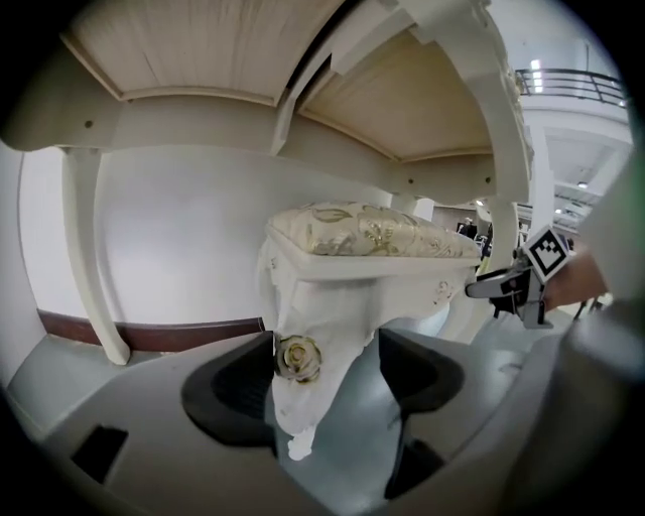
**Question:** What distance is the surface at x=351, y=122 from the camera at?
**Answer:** 246 millimeters

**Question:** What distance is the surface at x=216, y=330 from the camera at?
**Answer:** 360 millimeters

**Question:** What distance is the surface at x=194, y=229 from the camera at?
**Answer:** 270 millimeters

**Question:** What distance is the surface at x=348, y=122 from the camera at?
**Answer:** 249 millimeters

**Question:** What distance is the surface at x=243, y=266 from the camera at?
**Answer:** 353 millimeters

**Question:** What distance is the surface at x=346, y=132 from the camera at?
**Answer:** 275 millimeters

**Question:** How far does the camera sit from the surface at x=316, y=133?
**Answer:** 282 millimeters

